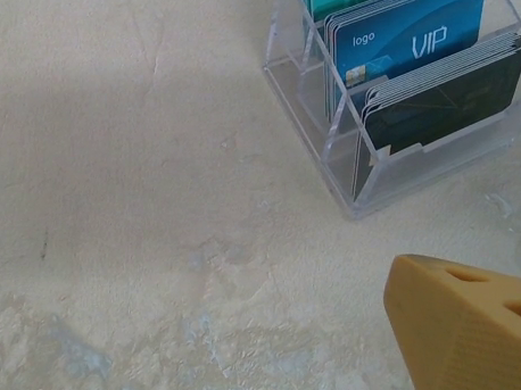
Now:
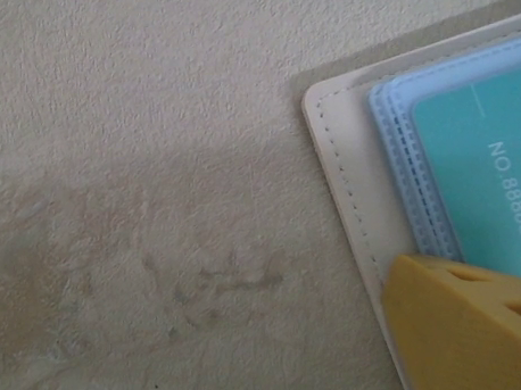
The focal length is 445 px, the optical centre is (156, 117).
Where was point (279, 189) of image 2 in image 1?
hidden
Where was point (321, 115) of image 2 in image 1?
hidden
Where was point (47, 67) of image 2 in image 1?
[312, 265]
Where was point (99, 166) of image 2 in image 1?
[339, 321]
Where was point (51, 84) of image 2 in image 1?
[314, 274]
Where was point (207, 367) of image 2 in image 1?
out of view
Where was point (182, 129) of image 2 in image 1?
[379, 307]
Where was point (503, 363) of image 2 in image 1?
on the gripper
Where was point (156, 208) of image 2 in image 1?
[367, 348]
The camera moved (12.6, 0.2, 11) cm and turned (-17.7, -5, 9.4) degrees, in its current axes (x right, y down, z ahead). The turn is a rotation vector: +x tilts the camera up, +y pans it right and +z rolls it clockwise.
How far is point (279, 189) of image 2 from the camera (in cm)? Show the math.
In image 1: hidden, so can't triangulate
Depth by eye ≈ 10.0 cm
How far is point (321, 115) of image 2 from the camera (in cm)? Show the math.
In image 1: hidden, so can't triangulate
Depth by eye ≈ 10.0 cm
